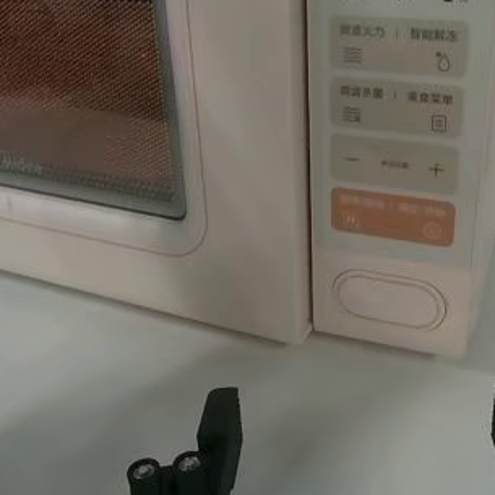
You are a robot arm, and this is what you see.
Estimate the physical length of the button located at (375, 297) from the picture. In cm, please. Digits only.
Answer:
5.7
